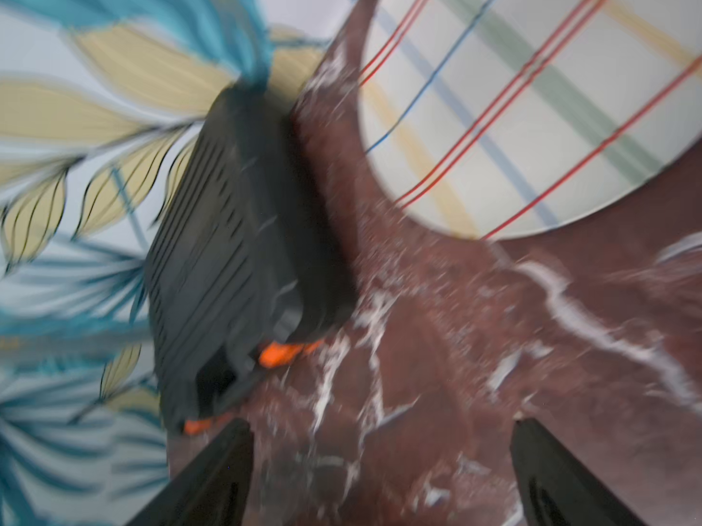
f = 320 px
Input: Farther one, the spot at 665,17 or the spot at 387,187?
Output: the spot at 387,187
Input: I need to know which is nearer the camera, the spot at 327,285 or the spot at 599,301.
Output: the spot at 599,301
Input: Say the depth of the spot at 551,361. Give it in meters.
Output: around 0.191 metres
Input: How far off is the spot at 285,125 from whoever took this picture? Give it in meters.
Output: around 0.376 metres
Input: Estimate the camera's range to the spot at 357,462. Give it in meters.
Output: around 0.313 metres
